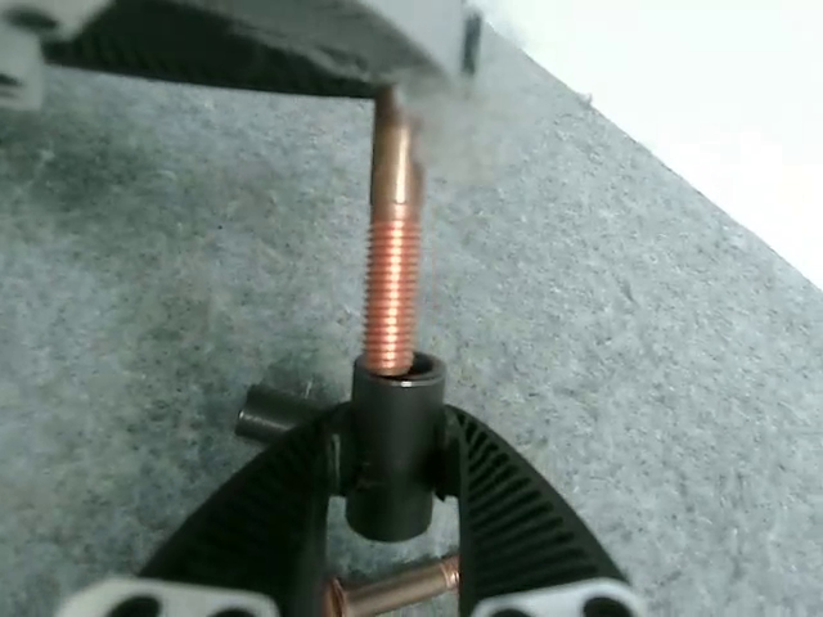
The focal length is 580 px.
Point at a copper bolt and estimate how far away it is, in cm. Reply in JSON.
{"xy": [395, 170], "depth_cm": 11.5}
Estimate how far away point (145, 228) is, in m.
0.227
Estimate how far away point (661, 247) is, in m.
0.357
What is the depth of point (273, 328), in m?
0.219
